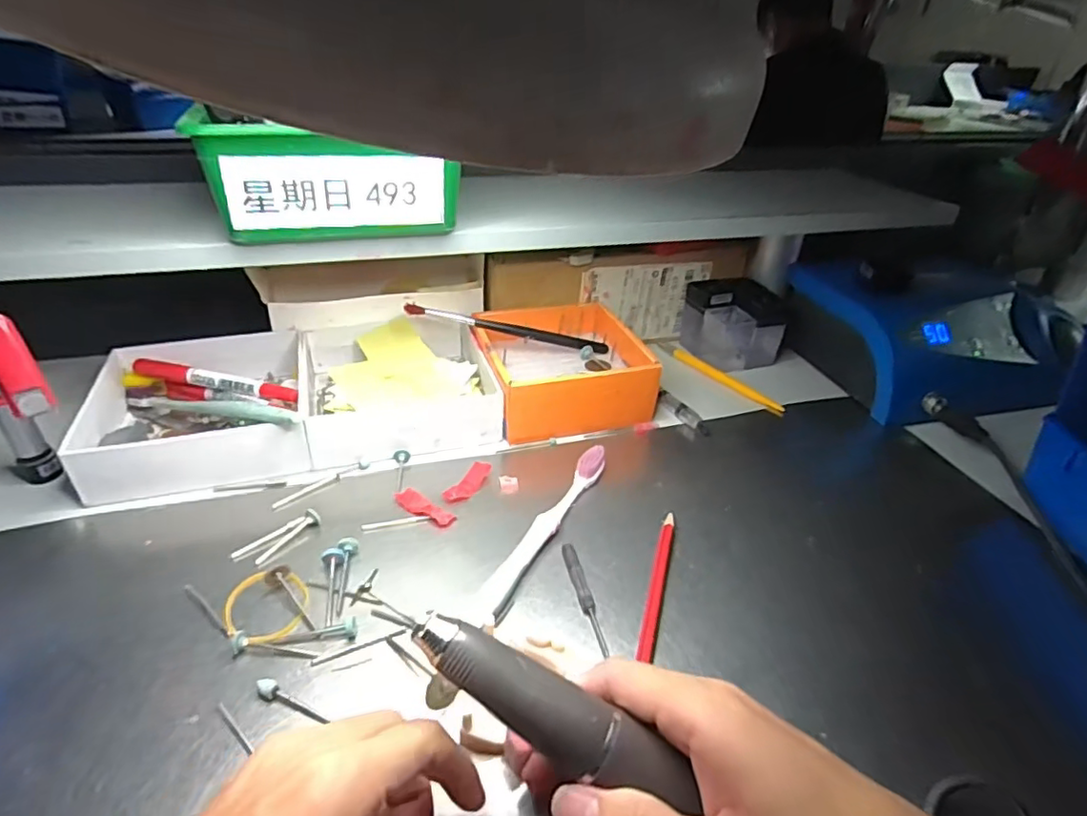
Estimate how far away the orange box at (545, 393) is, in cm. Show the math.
Opposite edges: (489, 368), (662, 368)
True span across the view ≈ 13.8 cm
Span in pixels = 662 − 489 = 173 px
Focal length ≈ 590 px
Distance from the camera = focal length × true span / span in pixels = 590 × 13.8 / 173 = 47.1 cm
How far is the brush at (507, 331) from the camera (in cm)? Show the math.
Opposite edges: (403, 306), (609, 350)
True span across the view ≈ 17.0 cm
Span in pixels = √((609 − 403)² + (350 − 306)²) = 211 px
Distance from the camera = focal length × true span / span in pixels = 590 × 17.0 / 211 = 47.5 cm
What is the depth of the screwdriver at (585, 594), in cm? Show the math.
Opposite edges: (565, 543), (606, 657)
True span across the view ≈ 6.4 cm
Span in pixels = √((606 − 565)² + (657 − 543)²) = 121 px
Distance from the camera = focal length × true span / span in pixels = 590 × 6.4 / 121 = 31.2 cm
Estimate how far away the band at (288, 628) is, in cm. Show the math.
Opposite edges: (223, 607), (308, 607)
True span across the view ≈ 4.3 cm
Span in pixels = 308 − 223 = 85 px
Distance from the camera = focal length × true span / span in pixels = 590 × 4.3 / 85 = 29.8 cm
